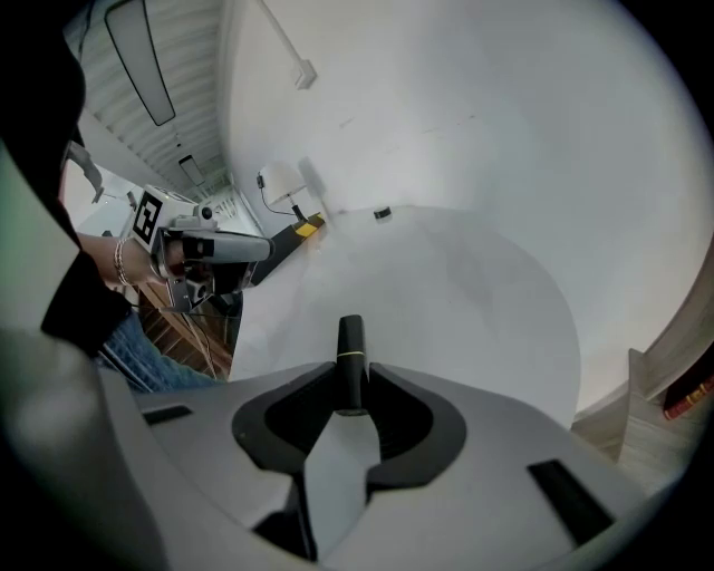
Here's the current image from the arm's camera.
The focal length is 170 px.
The vector from point [266, 378] to the slim black tube at [350, 341] has a length of 6.4 cm.
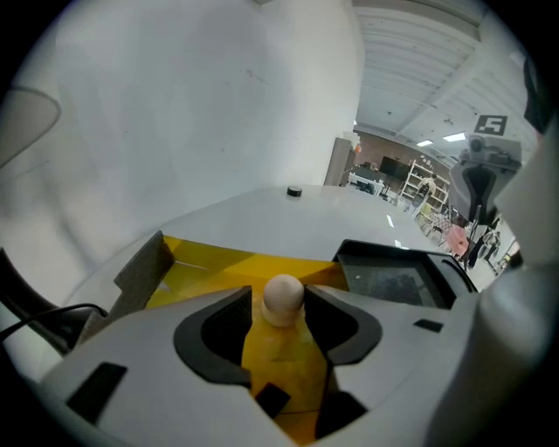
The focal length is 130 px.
The vector from the beige egg-shaped makeup sponge at [283, 298] to point [389, 264] has a length of 13.1 cm.
